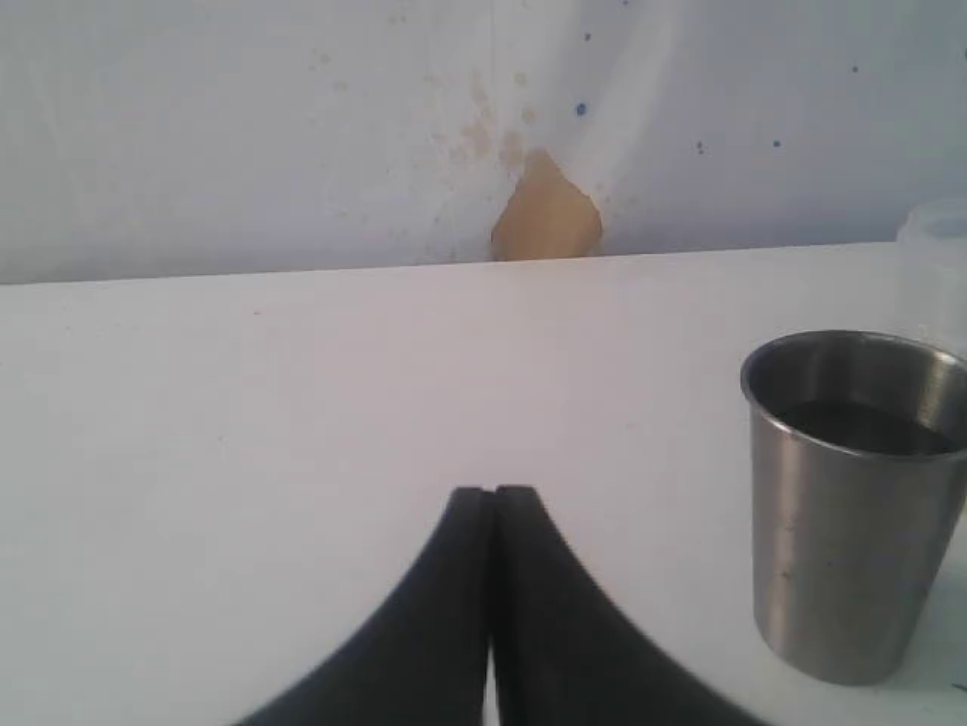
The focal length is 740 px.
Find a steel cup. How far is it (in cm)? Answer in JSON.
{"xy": [854, 501], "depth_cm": 25.2}
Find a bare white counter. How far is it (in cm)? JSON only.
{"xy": [304, 394], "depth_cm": 52.1}
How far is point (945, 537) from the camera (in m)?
0.26
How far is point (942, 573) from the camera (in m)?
0.34
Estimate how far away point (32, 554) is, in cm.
39.2
